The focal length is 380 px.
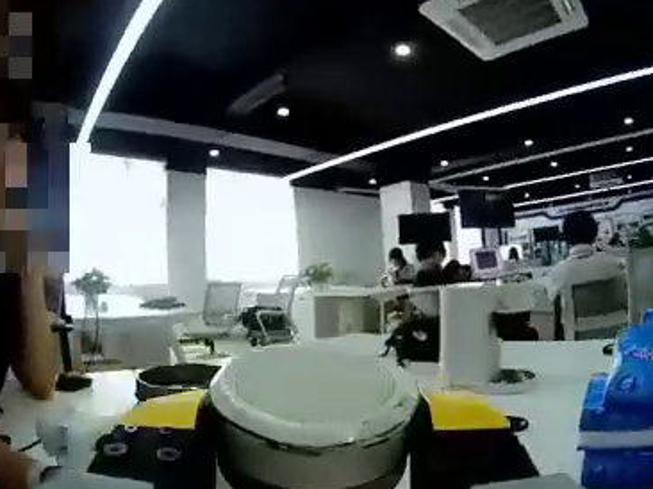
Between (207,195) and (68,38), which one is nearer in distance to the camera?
(68,38)

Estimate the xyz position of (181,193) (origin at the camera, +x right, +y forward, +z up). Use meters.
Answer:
(-2.105, 5.141, 0.729)

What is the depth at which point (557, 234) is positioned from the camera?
4.628m

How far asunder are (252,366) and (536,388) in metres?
0.706

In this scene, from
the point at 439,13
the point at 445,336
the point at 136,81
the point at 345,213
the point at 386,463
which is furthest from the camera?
the point at 345,213

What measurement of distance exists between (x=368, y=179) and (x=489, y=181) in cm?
209.2

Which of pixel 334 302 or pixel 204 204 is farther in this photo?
pixel 204 204

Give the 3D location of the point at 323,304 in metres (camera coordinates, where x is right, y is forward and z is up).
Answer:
(-0.027, 4.226, -0.676)

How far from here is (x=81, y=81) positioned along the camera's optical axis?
2.945 m

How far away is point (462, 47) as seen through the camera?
9.976 feet

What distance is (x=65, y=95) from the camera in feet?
10.199

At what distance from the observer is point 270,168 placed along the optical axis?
596.3cm

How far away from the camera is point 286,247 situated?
609.7cm

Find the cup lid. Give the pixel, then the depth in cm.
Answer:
(313, 420), 9.0 cm

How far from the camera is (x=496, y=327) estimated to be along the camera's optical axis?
660mm

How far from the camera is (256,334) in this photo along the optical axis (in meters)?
3.150

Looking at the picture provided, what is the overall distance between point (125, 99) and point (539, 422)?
4.513m

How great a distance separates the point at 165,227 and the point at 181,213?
34.3 centimetres
